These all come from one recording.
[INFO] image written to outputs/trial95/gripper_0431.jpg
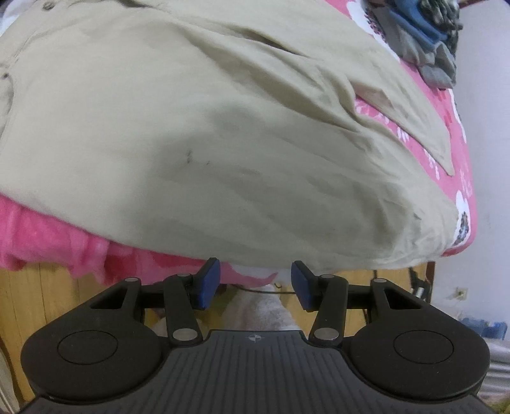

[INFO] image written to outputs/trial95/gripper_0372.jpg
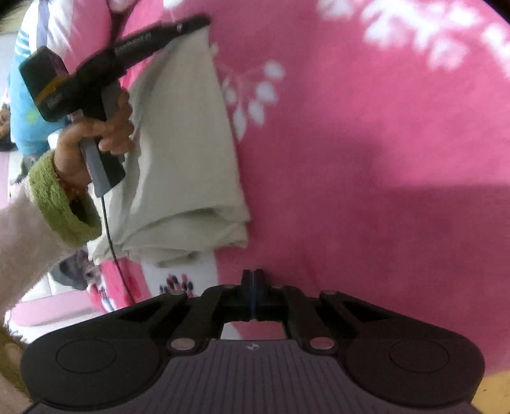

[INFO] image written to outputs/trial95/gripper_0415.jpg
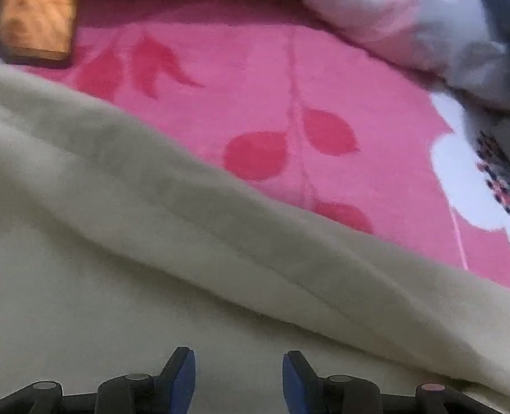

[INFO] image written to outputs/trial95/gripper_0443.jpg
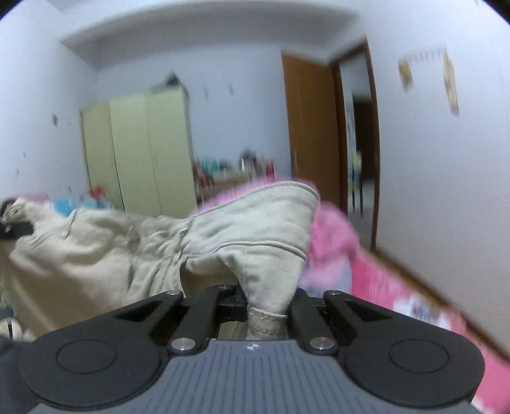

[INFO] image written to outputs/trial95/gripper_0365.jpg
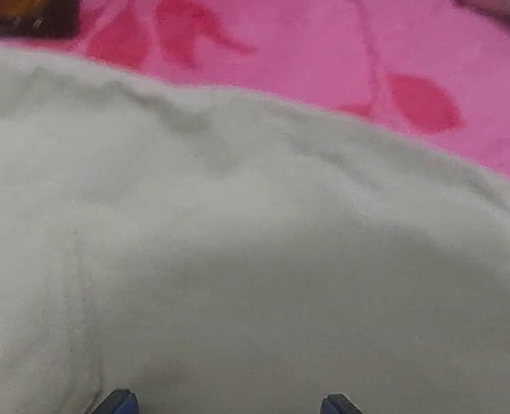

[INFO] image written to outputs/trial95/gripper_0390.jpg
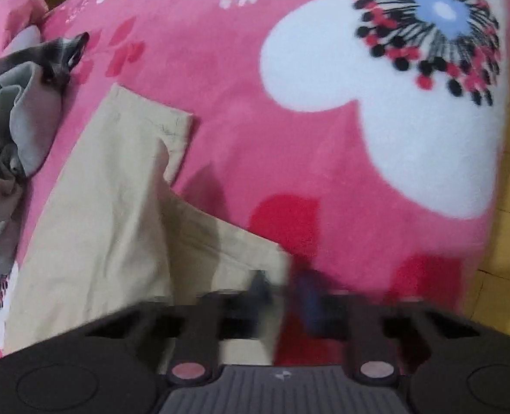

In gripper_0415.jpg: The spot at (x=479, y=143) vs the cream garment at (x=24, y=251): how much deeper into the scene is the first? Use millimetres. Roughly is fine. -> 198mm
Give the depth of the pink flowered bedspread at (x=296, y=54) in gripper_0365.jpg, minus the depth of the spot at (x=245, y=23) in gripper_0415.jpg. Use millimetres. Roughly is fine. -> -77mm
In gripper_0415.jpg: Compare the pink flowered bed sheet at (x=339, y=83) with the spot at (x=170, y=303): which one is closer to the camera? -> The spot at (x=170, y=303)
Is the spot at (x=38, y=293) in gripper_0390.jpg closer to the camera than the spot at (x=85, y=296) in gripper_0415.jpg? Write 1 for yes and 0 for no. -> 0
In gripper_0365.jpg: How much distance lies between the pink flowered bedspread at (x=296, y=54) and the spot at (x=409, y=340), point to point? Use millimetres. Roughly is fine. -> 176mm
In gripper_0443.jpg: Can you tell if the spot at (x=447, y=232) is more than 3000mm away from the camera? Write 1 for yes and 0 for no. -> 0
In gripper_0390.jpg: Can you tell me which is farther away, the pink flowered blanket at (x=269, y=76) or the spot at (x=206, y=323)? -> The pink flowered blanket at (x=269, y=76)
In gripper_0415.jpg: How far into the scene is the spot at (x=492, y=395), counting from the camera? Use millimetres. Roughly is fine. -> 183mm
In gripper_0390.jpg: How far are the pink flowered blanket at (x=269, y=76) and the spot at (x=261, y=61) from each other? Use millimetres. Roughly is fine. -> 14mm
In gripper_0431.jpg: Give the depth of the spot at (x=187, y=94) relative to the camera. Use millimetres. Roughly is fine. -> 174mm
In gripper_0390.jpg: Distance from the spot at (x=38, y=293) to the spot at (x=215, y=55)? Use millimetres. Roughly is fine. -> 270mm
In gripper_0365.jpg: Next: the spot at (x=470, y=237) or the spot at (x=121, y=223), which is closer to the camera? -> The spot at (x=121, y=223)
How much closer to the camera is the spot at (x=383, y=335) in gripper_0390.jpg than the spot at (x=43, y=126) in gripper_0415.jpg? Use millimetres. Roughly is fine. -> 131mm
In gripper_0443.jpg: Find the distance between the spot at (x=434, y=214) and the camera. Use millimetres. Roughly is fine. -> 1361mm
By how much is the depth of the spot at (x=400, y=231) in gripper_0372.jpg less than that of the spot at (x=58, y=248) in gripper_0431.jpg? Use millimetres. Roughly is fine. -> 27mm
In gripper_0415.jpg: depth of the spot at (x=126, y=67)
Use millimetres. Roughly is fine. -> 293mm
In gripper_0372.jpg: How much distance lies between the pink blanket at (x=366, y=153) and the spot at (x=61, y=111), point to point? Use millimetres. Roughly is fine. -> 260mm
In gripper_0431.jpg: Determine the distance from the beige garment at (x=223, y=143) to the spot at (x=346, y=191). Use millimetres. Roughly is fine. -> 142mm
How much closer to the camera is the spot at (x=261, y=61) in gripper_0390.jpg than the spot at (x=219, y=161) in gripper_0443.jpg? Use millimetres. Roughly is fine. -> 2391mm
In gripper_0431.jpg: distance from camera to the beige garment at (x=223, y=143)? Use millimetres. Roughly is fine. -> 186mm
